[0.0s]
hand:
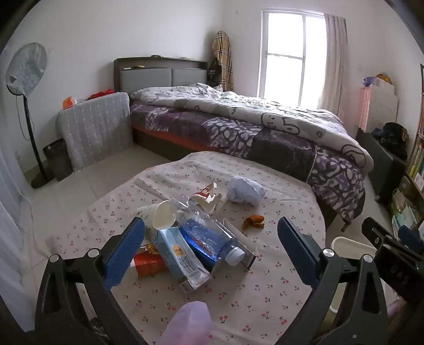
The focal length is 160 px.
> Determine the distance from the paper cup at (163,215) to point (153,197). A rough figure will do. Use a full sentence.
The distance separating the paper cup at (163,215) and point (153,197) is roughly 15 cm.
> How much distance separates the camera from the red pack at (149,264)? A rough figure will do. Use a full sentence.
The image puts the red pack at (149,264) at a depth of 24 cm.
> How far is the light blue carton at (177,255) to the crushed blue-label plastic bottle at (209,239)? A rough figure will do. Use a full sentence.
The segment joining the light blue carton at (177,255) and the crushed blue-label plastic bottle at (209,239) has a length of 7 cm.
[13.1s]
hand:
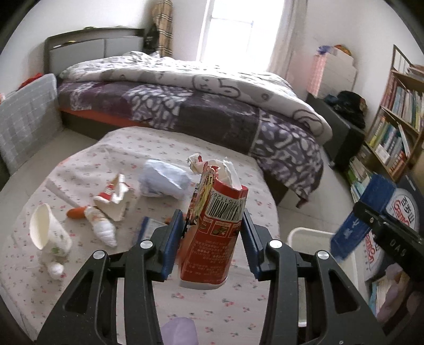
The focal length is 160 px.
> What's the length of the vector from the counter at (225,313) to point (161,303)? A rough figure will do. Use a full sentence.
As the crow flies, the counter at (225,313) to point (161,303) is 10 cm.
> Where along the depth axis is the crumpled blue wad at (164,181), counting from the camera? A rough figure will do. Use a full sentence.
From the viewpoint of this photo, the crumpled blue wad at (164,181) is 27 cm away.
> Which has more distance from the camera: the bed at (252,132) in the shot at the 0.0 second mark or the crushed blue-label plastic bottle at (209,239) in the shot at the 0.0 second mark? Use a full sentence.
Of the crushed blue-label plastic bottle at (209,239) in the shot at the 0.0 second mark and the bed at (252,132) in the shot at the 0.0 second mark, the one sitting further away is the bed.
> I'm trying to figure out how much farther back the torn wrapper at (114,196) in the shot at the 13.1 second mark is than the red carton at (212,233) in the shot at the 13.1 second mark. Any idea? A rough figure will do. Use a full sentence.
The torn wrapper at (114,196) in the shot at the 13.1 second mark is farther from the camera than the red carton at (212,233) in the shot at the 13.1 second mark by 16 cm.
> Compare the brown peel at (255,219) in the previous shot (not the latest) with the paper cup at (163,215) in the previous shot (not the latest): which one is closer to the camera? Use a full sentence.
Of the brown peel at (255,219) in the previous shot (not the latest) and the paper cup at (163,215) in the previous shot (not the latest), nearest the camera position is the paper cup.
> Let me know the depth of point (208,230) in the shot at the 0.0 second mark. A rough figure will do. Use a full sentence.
Point (208,230) in the shot at the 0.0 second mark has a depth from the camera of 29 cm.
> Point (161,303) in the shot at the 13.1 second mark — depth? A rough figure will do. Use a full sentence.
As far as I can tell, point (161,303) in the shot at the 13.1 second mark is 18 cm from the camera.
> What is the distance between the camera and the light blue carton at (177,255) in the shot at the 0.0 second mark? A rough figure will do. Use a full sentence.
The range from the camera to the light blue carton at (177,255) in the shot at the 0.0 second mark is 24 cm.
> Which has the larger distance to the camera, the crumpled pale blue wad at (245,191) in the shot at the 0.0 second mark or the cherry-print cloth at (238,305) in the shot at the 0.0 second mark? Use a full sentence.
Checking the crumpled pale blue wad at (245,191) in the shot at the 0.0 second mark against the cherry-print cloth at (238,305) in the shot at the 0.0 second mark, the farther from the camera turns out to be the crumpled pale blue wad.
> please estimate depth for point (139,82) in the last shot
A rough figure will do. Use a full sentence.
The distance between the camera and point (139,82) in the last shot comes out to 68 cm.
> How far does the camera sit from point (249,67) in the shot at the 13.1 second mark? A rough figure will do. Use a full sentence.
Looking through the camera, point (249,67) in the shot at the 13.1 second mark is about 204 cm away.
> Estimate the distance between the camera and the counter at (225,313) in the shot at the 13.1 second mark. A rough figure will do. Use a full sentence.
The counter at (225,313) in the shot at the 13.1 second mark appears at a camera distance of 18 cm.
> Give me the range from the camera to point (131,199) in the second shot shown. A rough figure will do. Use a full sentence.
In camera coordinates, point (131,199) in the second shot shown has a depth of 30 cm.
